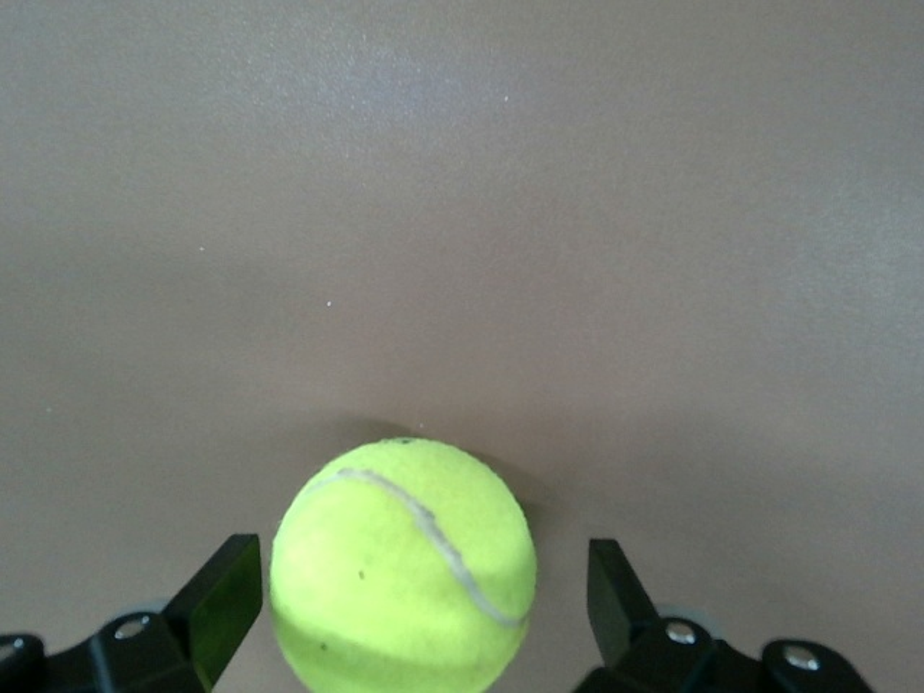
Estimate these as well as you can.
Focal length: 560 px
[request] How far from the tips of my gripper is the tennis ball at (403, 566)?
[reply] Around 4.3 cm
